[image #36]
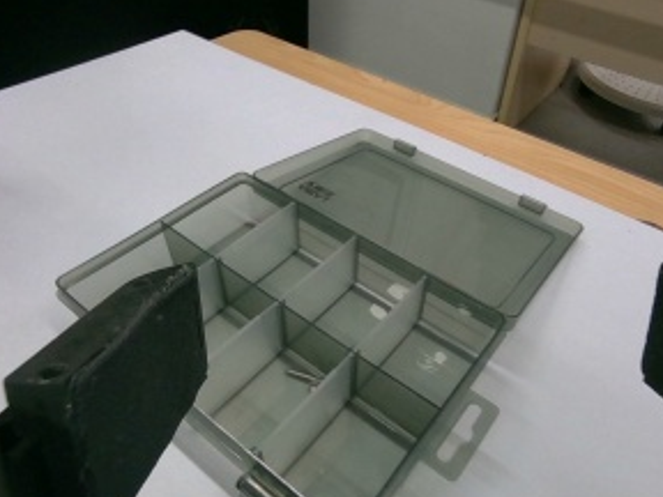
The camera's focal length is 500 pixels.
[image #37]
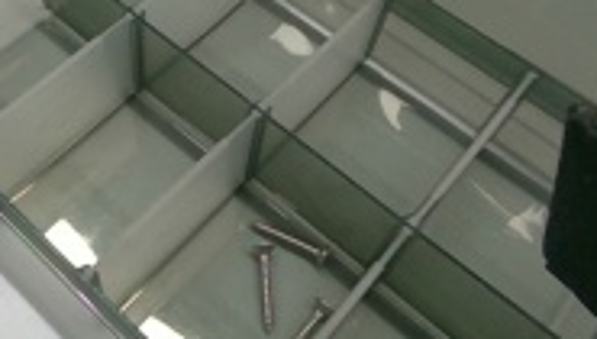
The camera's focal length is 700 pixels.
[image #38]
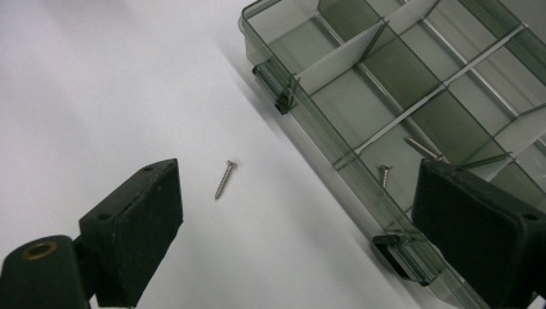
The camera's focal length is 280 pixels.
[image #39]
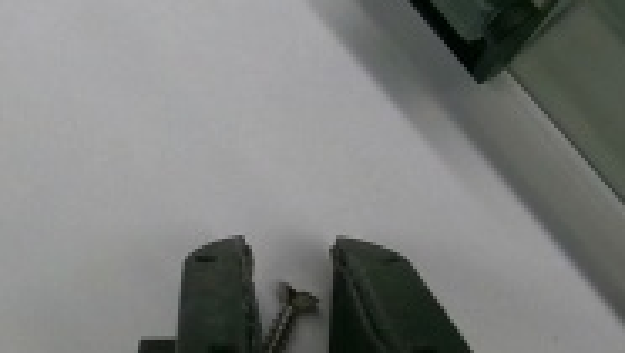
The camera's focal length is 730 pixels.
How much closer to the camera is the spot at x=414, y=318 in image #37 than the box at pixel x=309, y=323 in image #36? 3.4cm
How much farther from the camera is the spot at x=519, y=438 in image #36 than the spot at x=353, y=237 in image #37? 3.8cm
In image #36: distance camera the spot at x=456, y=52 ~137.6cm
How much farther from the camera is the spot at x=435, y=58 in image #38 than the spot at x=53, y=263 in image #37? 3.1cm
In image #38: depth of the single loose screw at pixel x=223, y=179 ~16.7cm
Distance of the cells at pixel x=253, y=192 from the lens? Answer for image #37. ~21.7cm
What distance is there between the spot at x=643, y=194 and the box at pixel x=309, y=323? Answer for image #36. ~33.5cm
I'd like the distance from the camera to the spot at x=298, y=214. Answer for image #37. ~21.6cm
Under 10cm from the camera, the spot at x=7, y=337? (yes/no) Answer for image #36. no
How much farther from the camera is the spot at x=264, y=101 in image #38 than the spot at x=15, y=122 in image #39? 6.6cm
